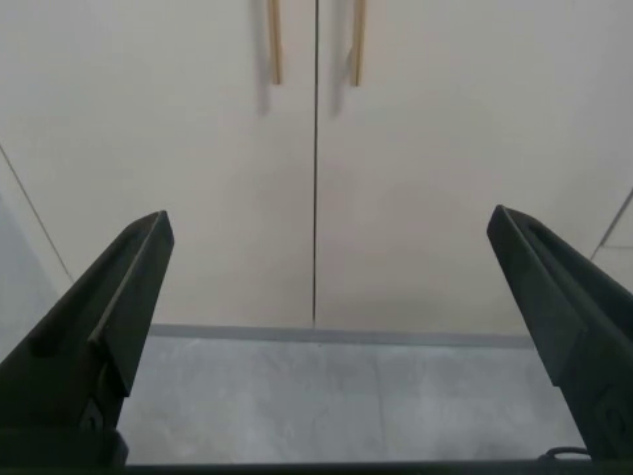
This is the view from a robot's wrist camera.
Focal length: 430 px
### Give the pixel coordinates of any cabinet doors.
(434, 157)

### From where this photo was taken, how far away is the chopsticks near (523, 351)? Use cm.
Can't see any chopsticks.

### Locate the floor with one point.
(274, 395)

### For this image, determine the depth of point (603, 172). Use cm.
50.8 centimetres.

### what depth is point (231, 56) at
Use cm.
42.9 centimetres.

